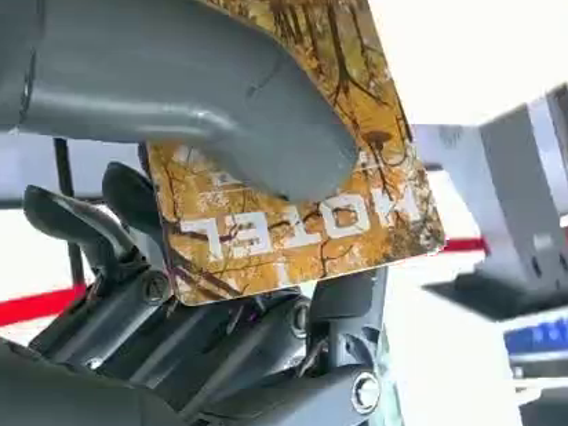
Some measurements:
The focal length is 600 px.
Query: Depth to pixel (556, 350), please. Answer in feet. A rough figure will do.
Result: about 25 feet
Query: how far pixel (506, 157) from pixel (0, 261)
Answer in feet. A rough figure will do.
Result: about 8 feet
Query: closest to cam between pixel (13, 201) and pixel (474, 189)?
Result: pixel (474, 189)
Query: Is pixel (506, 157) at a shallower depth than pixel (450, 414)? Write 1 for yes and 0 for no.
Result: 1
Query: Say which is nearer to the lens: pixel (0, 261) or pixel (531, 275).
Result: pixel (531, 275)
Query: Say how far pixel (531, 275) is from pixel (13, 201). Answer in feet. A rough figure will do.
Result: about 9 feet
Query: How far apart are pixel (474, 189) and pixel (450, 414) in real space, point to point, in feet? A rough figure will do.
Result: about 8 feet
